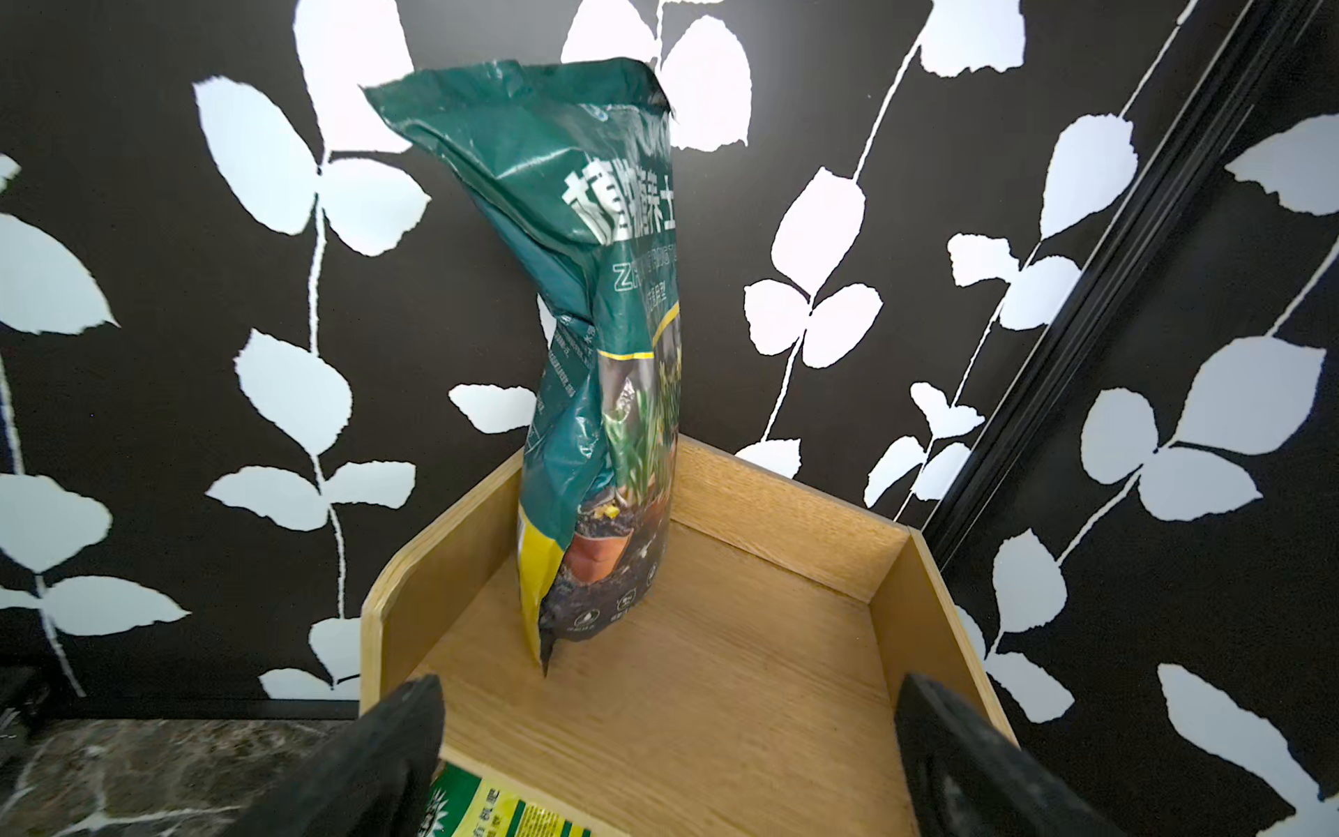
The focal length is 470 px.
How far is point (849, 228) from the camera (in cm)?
40.8
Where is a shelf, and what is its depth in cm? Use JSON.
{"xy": [726, 690], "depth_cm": 31.0}
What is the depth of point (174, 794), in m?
0.424
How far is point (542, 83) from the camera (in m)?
0.214
